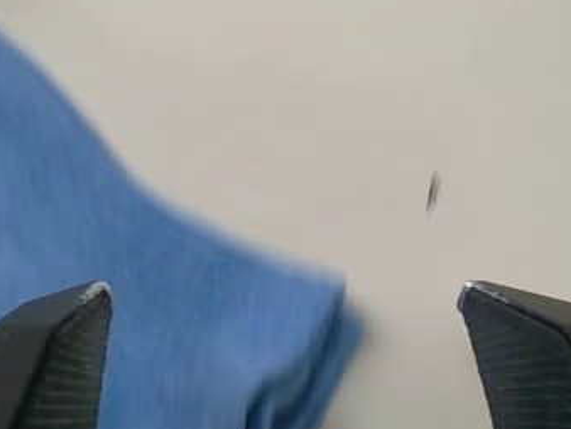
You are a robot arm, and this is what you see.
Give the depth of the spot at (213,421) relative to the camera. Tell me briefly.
The distance from the camera to the spot at (213,421) is 14.3 centimeters.
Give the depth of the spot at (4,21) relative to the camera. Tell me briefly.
The distance from the camera to the spot at (4,21) is 22.7 centimeters.
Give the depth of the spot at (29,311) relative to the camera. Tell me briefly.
The distance from the camera to the spot at (29,311) is 8.3 centimeters.
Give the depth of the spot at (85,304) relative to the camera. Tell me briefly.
The distance from the camera to the spot at (85,304) is 8.8 centimeters.
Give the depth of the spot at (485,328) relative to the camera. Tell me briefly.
The distance from the camera to the spot at (485,328) is 10.1 centimeters.
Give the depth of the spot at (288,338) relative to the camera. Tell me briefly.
The distance from the camera to the spot at (288,338) is 15.1 centimeters.
